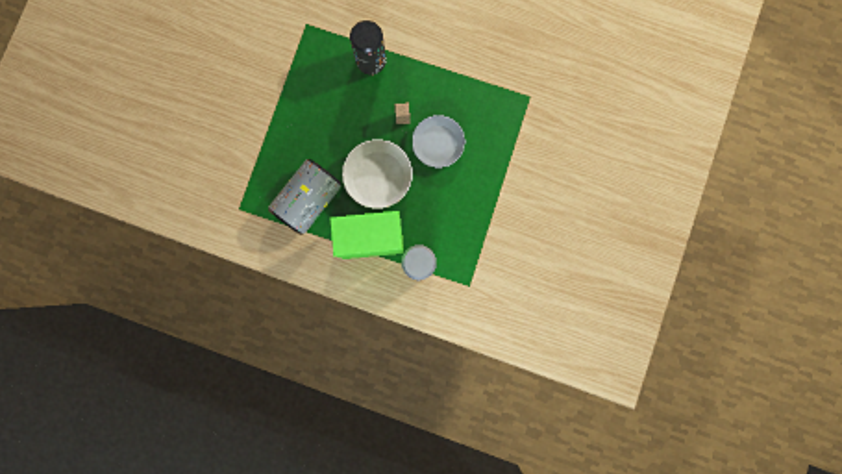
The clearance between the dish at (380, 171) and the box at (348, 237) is 0.8 in.
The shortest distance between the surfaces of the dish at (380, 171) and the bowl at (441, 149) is 0.7 in.
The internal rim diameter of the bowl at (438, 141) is 3.4 in.
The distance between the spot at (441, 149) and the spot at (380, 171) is 4.4 in.
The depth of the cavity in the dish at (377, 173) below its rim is 1.8 in.
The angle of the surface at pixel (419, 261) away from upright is 90°.
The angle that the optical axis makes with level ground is 87°.
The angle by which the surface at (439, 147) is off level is 0°.
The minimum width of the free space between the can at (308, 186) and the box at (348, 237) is 1.5 in.
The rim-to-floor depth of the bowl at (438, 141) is 0.8 in.
